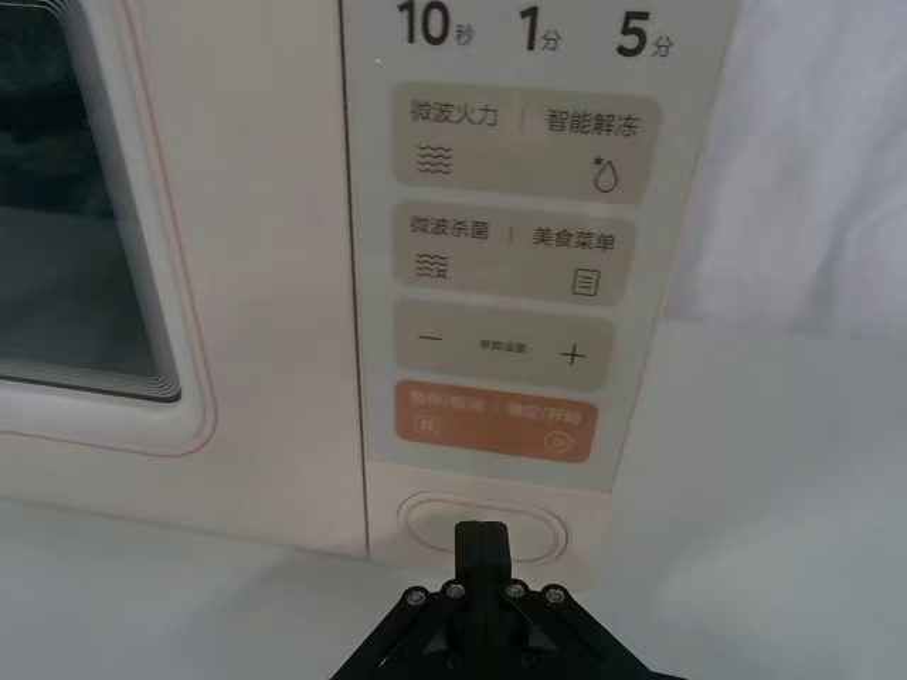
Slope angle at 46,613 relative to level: 0 deg
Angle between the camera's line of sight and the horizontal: 32 deg
